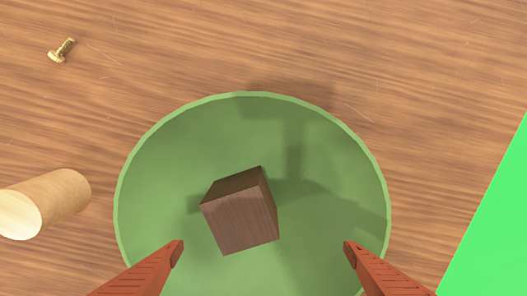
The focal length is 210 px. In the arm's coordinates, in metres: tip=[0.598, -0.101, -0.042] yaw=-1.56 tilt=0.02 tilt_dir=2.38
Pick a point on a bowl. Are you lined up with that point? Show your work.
Bowl: pixel (300, 178)
Going straight down, the gripper lands at: (263, 219)
Offset right in the image: about 0.032 m
Offset up in the image: about 0.014 m
Image right, in the arm's axes = (cos(yaw), sin(yaw)) = (cos(-1.56), sin(-1.56)) = (0.011, -1.000)
Image up, in the arm's axes = (-sin(yaw), cos(yaw)) = (1.000, 0.011)
Move = offset right * image right + offset up * image up = 0.032 * (0.011, -1.000) + 0.014 * (1.000, 0.011) = (0.014, -0.032) m
New position = tip + move = (0.598, -0.101) + (0.014, -0.032) = (0.612, -0.133) m
Length of the move = sqrt(0.014^2 + (-0.032)^2) = 0.035 m
Lined up (within 0.02 m)? 0.035 >= 0.02, so no
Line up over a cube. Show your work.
Cube: pixel (240, 211)
Going straight down, the gripper lands at: (263, 219)
Offset right in the image: about -0.016 m
Offset up in the image: about 0.005 m
Image right, in the arm's axes = (cos(yaw), sin(yaw)) = (cos(-1.56), sin(-1.56)) = (0.011, -1.000)
Image up, in the arm's axes = (-sin(yaw), cos(yaw)) = (1.000, 0.011)
Move = offset right * image right + offset up * image up = -0.016 * (0.011, -1.000) + 0.005 * (1.000, 0.011) = (0.005, 0.016) m
New position = tip + move = (0.598, -0.101) + (0.005, 0.016) = (0.603, -0.085) m
Length of the move = sqrt(0.005^2 + 0.016^2) = 0.017 m
Lined up already (within 0.02 m)? 0.017 < 0.02, so yes
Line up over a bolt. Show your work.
Bolt: pixel (61, 51)
Going straight down, the gripper lands at: (263, 219)
Offset right in the image: about -0.159 m
Offset up in the image: about 0.119 m
Image right, in the arm's axes = (cos(yaw), sin(yaw)) = (cos(-1.56), sin(-1.56)) = (0.011, -1.000)
Image up, in the arm's axes = (-sin(yaw), cos(yaw)) = (1.000, 0.011)
Move = offset right * image right + offset up * image up = -0.159 * (0.011, -1.000) + 0.119 * (1.000, 0.011) = (0.117, 0.160) m
New position = tip + move = (0.598, -0.101) + (0.117, 0.160) = (0.715, 0.059) m
Length of the move = sqrt(0.117^2 + 0.160^2) = 0.198 m
Lined up already (within 0.02 m)? 0.198 >= 0.02, so no
